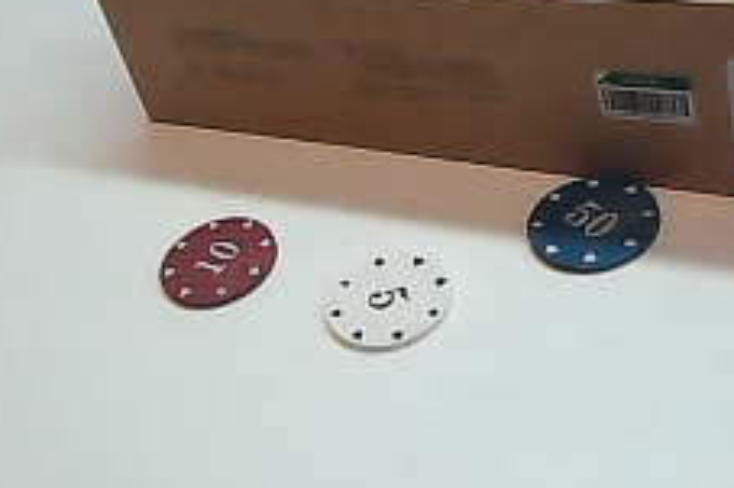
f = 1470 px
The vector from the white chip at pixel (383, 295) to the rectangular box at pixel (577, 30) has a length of 3.7 in.
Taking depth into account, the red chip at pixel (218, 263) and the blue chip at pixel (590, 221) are 4.6 in apart.
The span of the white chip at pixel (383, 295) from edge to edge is 1.5 in.
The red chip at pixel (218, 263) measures 1.5 in across.
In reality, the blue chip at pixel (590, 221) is 1.5 in wide.
